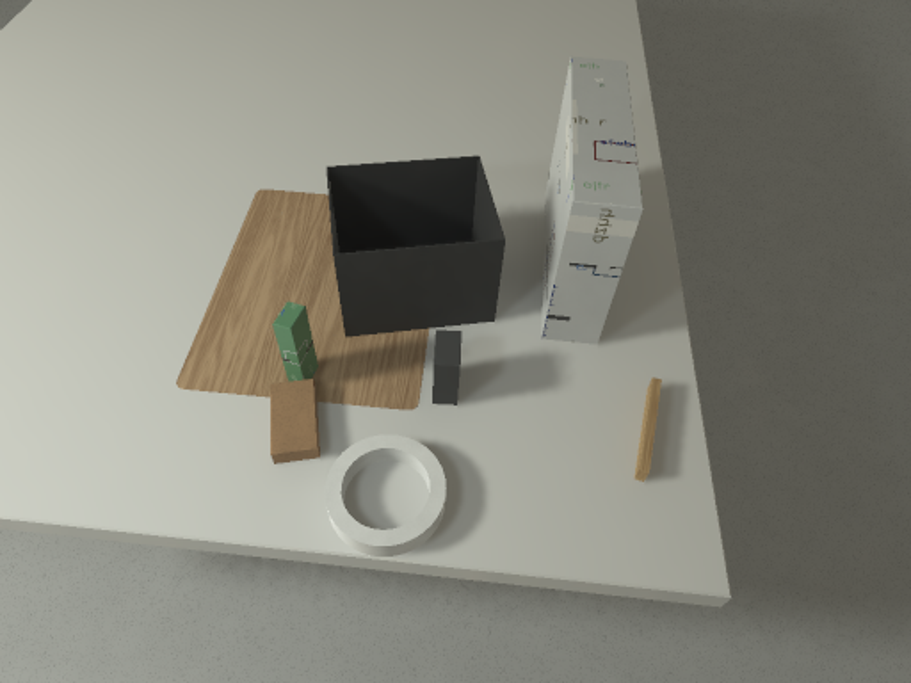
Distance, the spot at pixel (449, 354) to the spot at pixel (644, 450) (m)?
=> 0.199
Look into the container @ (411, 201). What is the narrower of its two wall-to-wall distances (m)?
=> 0.127
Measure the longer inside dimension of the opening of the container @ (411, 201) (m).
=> 0.158
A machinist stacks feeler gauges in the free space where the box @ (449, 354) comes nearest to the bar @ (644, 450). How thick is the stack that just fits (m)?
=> 0.177
